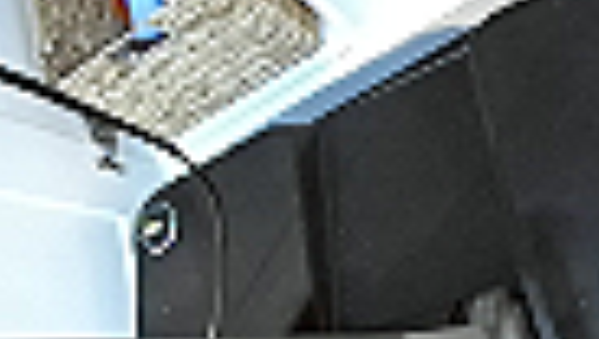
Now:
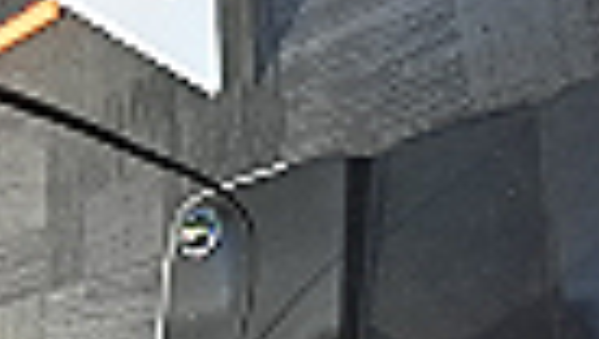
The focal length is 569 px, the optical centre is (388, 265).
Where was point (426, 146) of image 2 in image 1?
[370, 101]
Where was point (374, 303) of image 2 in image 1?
[340, 259]
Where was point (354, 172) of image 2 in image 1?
[302, 140]
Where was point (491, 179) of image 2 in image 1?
[433, 120]
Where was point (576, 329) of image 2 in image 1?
[532, 238]
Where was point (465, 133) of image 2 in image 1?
[402, 83]
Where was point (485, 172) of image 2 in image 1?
[426, 116]
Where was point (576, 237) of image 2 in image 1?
[519, 154]
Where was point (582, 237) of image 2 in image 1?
[525, 153]
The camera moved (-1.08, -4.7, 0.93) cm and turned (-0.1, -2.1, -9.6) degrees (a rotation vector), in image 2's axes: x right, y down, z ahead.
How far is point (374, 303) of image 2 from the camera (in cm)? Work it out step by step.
Match in image 1: (340, 259)
Lens distortion: small
Corrected for the turn = (340, 259) rotated by (0.1, 2.1, 9.6) degrees = (363, 252)
Disparity in y = 252 - 303 = -51 px
Pixels from centre = 252 - 265 = -13 px
Depth = (focal length × move down - pixels from centre × move ahead) / disparity = (569 × (-4.7) - (-13) × 0.93) / (-51) = (-2674.3 - (-12.09)) / (-51) = -2662.21 / (-51) = 52.2 cm
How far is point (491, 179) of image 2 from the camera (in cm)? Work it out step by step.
Match in image 1: (433, 120)
Lens distortion: small
Corrected for the turn = (433, 120) rotated by (0.1, 2.1, 9.6) degrees = (478, 130)
Disparity in y = 130 - 179 = -49 px
Pixels from centre = 130 - 265 = -135 px
Depth = (focal length × move down - pixels from centre × move ahead) / disparity = (569 × (-4.7) - (-135) × 0.93) / (-49) = (-2674.3 - (-125.55)) / (-49) = -2548.75 / (-49) = 52.0 cm
